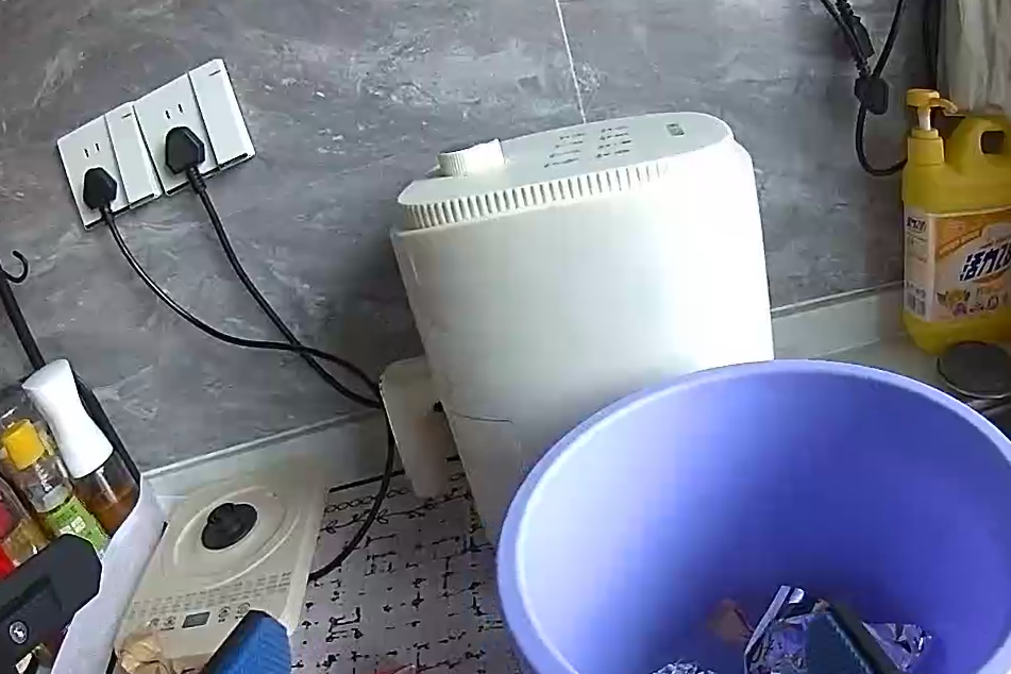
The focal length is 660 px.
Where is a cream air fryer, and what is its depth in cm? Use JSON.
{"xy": [576, 268], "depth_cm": 29.6}
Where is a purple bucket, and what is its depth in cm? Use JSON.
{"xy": [830, 479], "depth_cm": 28.4}
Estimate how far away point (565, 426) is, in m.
0.343
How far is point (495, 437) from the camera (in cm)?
35.9
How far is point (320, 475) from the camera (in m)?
0.552
